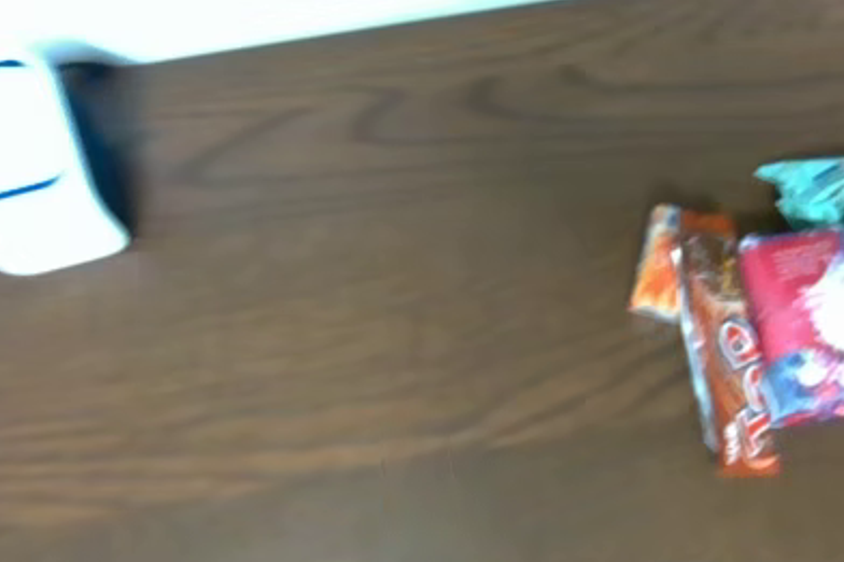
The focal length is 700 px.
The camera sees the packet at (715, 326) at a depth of 46 centimeters.
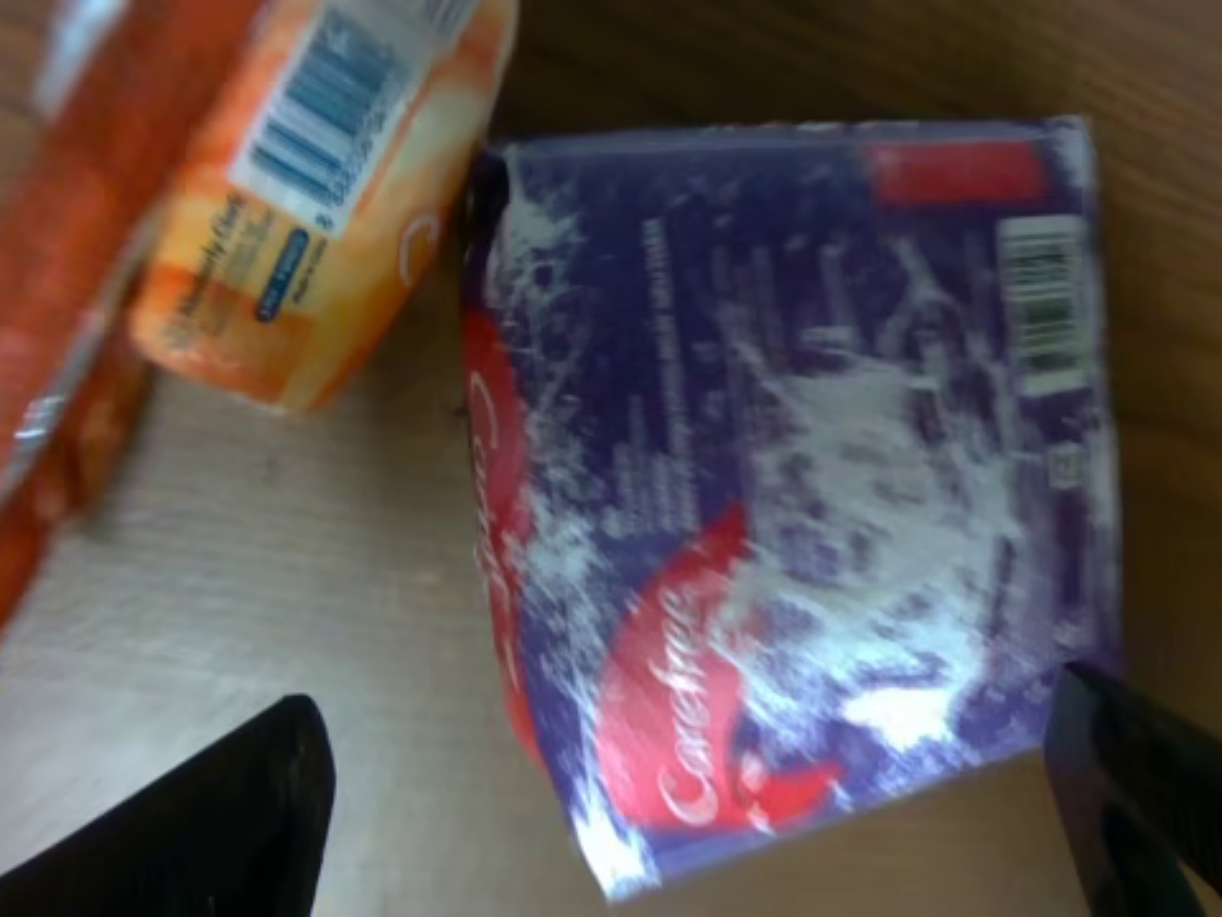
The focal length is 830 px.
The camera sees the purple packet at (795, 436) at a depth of 13 centimeters.
